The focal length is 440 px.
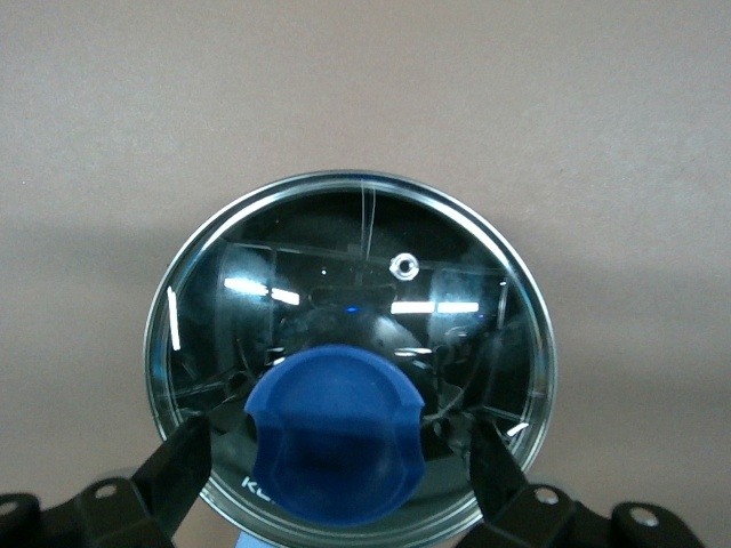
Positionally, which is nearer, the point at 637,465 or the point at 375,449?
the point at 375,449

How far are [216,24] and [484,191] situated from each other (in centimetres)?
17.7

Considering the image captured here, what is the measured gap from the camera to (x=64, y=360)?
0.278m

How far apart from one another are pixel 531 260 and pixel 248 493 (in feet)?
0.642

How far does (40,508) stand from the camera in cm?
10.0

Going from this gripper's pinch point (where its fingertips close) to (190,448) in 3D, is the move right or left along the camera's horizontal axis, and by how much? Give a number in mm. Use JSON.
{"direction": "left", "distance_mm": 44}

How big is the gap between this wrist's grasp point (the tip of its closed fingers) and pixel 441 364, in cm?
5.1

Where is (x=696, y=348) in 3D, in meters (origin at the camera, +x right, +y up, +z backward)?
(0.198, -0.042, -0.266)

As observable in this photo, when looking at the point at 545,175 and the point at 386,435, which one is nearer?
the point at 386,435

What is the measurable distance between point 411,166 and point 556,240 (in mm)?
95

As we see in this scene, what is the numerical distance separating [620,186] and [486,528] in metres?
0.229

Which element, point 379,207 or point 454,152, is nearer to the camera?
point 379,207

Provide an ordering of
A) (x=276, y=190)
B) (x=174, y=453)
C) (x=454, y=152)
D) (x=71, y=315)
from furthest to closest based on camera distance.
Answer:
(x=71, y=315)
(x=454, y=152)
(x=276, y=190)
(x=174, y=453)

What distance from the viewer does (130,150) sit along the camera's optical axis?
0.842 ft

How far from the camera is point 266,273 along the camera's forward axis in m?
0.186

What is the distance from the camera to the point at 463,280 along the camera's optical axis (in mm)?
180

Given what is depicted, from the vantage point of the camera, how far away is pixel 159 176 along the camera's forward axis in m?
0.259

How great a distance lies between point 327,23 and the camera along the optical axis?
0.796 ft

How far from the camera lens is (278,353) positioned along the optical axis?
0.185 meters

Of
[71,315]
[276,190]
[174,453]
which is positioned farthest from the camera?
[71,315]

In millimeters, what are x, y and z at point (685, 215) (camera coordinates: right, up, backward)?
(183, 37, -254)

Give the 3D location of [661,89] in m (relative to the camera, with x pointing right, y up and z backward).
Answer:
(0.162, 0.105, -0.243)

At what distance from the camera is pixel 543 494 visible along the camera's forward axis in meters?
0.105

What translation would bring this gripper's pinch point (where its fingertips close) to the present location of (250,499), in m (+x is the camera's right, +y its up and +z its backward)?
(-0.044, -0.039, -0.038)

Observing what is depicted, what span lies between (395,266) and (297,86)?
133 millimetres

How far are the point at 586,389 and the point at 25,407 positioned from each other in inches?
14.07

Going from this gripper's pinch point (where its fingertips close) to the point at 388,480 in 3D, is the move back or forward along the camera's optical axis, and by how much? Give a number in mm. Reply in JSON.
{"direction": "back", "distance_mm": 27}
